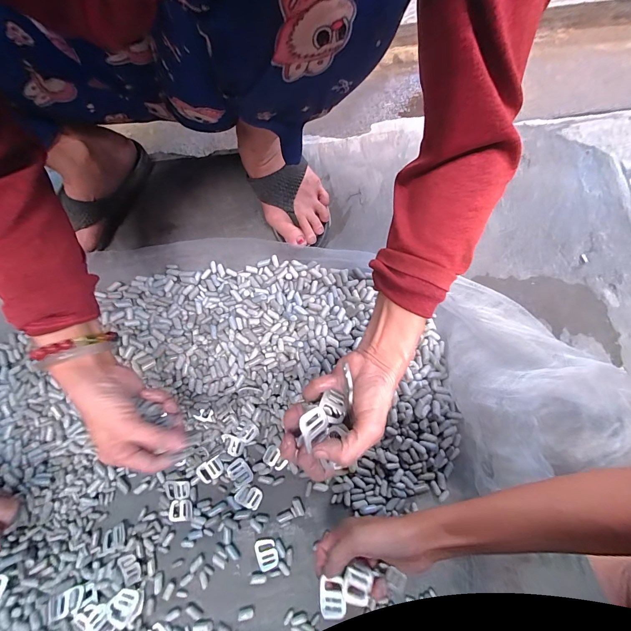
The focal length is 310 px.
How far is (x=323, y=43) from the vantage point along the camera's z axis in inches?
5.86

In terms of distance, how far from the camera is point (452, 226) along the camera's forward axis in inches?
9.92

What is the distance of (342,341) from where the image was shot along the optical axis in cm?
41.7

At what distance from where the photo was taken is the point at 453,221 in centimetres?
25.1

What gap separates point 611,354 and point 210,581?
24.50 inches

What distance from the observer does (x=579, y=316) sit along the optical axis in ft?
1.503

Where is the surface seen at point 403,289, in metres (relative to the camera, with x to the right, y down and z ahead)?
(0.076, -0.022, 0.268)

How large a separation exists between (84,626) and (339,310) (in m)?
0.483

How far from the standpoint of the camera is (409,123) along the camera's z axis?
0.493m

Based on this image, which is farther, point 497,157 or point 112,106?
point 112,106

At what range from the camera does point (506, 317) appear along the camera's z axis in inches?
14.50

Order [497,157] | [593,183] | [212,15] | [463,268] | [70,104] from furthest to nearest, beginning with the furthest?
[593,183] → [70,104] → [463,268] → [497,157] → [212,15]

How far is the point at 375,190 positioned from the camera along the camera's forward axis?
48.0 centimetres

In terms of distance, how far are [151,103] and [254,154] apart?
0.133 meters

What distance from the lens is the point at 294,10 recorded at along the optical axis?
0.133 meters

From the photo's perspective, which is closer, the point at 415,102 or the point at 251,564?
the point at 251,564

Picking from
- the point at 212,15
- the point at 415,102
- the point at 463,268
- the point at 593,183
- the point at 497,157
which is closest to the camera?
the point at 212,15

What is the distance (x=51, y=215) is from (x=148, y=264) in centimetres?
18.2

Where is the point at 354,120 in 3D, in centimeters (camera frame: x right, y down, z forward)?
(8.4, -42.4, 67.8)

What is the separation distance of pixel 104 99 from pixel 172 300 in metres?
0.249

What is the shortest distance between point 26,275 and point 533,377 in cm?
50.7

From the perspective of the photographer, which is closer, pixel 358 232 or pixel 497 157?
pixel 497 157

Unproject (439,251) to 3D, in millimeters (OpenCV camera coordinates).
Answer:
(102, -53, 257)
